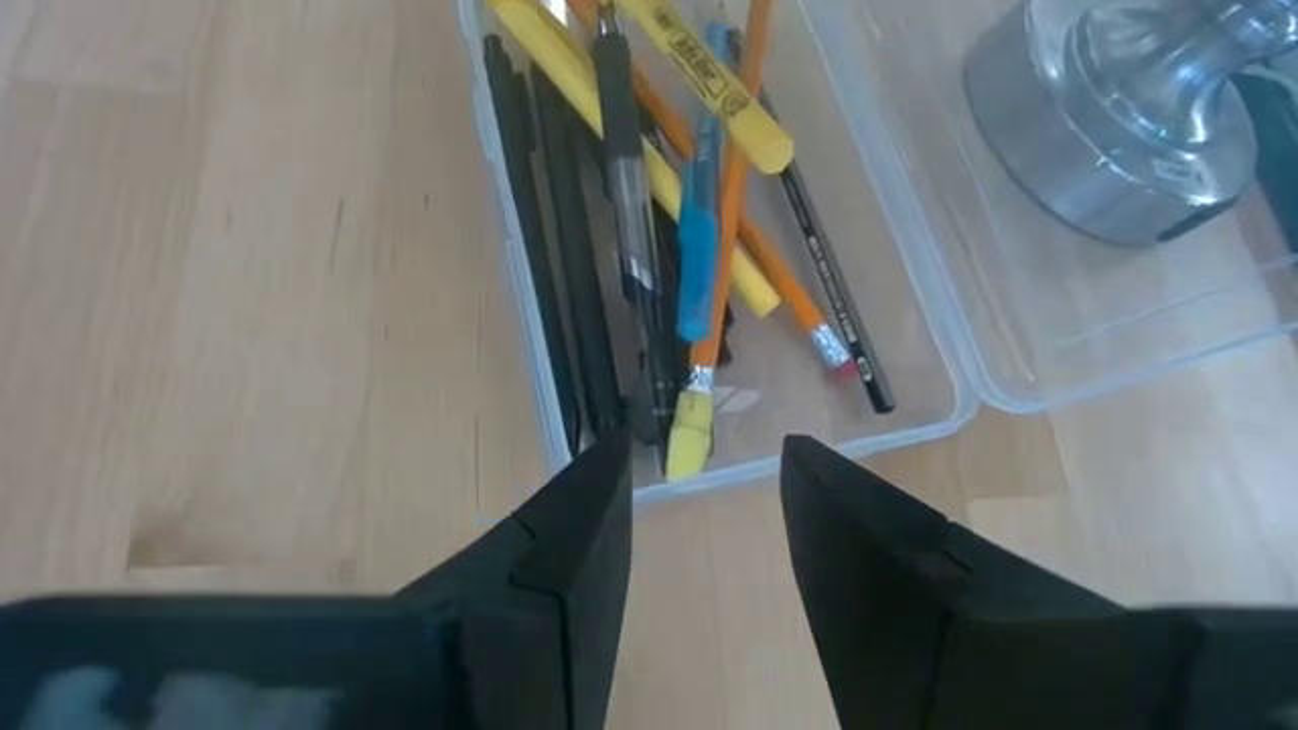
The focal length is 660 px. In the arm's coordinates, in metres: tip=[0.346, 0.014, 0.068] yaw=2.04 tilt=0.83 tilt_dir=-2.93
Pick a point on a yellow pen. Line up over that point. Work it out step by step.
Yellow pen: pixel (542, 37)
Going straight down, the gripper lands at: (608, 555)
Error right in the picture ≈ -0.034 m
Error up in the picture ≈ 0.155 m
Picture right, in the arm's axes = (cos(yaw), sin(yaw)) = (cos(2.04), sin(2.04)) = (-0.452, 0.892)
Picture up, in the arm's axes = (-sin(yaw), cos(yaw)) = (-0.892, -0.452)
Move = error right · picture right + error up · picture up = -0.034 · (-0.452, 0.892) + 0.155 · (-0.892, -0.452) = (-0.123, -0.100) m
Goal = tip + move = (0.346, 0.014) + (-0.123, -0.100) = (0.223, -0.086) m
Distance to move = √((-0.123)² + (-0.100)²) = 0.159 m
Lined up to begin with (within 0.02 m)? 0.159 ≥ 0.02, so no
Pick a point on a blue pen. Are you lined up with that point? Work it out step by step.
Blue pen: pixel (700, 232)
Going straight down, the gripper lands at: (608, 555)
Error right in the picture ≈ 0.019 m
Error up in the picture ≈ 0.092 m
Picture right, in the arm's axes = (cos(yaw), sin(yaw)) = (cos(2.04), sin(2.04)) = (-0.452, 0.892)
Picture up, in the arm's axes = (-sin(yaw), cos(yaw)) = (-0.892, -0.452)
Move = error right · picture right + error up · picture up = 0.019 · (-0.452, 0.892) + 0.092 · (-0.892, -0.452) = (-0.091, -0.025) m
Goal = tip + move = (0.346, 0.014) + (-0.091, -0.025) = (0.255, -0.011) m
Distance to move = √((-0.091)² + (-0.025)²) = 0.094 m
Lined up (within 0.02 m)? 0.094 ≥ 0.02, so no
